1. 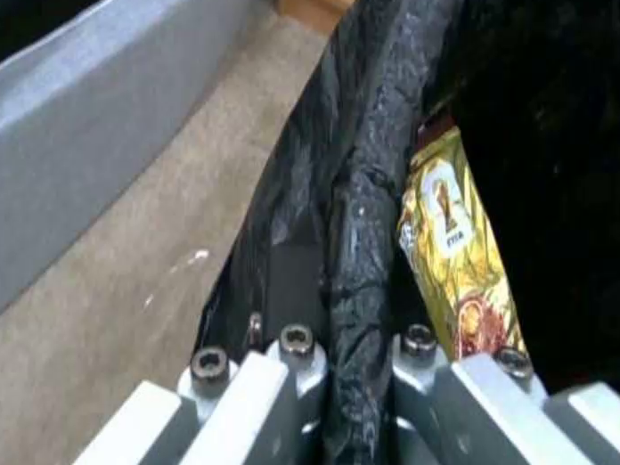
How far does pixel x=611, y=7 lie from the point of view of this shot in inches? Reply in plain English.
The camera sees pixel x=611, y=7 at a depth of 6.9 in.
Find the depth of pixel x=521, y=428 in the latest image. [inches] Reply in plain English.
Relative to the camera, pixel x=521, y=428 in the latest image sits at a depth of 2.8 in.
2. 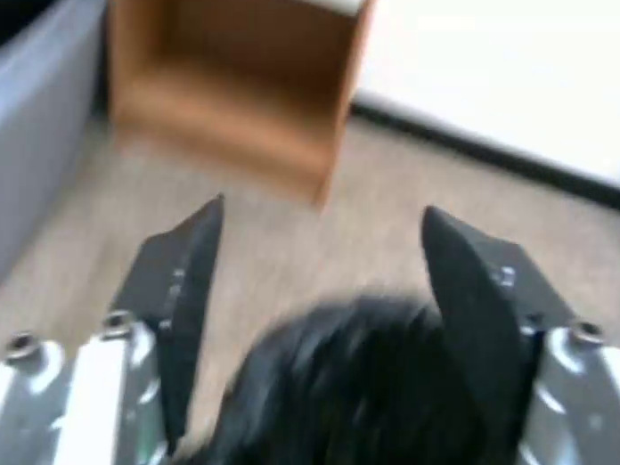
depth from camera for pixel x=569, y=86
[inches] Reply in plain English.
As far as I can tell, pixel x=569, y=86 is 38.3 in from the camera.
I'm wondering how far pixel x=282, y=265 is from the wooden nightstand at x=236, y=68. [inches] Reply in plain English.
The wooden nightstand at x=236, y=68 and pixel x=282, y=265 are 15.6 in apart.
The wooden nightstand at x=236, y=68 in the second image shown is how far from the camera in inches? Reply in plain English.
Looking through the camera, the wooden nightstand at x=236, y=68 in the second image shown is about 35.6 in away.
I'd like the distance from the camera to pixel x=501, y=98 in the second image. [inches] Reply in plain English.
Along the camera's viewing axis, pixel x=501, y=98 in the second image is 39.2 in out.
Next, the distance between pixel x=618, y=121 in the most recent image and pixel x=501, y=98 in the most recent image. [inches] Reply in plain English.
A string stretched from pixel x=618, y=121 in the most recent image to pixel x=501, y=98 in the most recent image would measure 10.2 in.
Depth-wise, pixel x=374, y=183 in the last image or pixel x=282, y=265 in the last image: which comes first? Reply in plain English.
Measured from the camera, the closer of pixel x=374, y=183 in the last image and pixel x=282, y=265 in the last image is pixel x=282, y=265 in the last image.
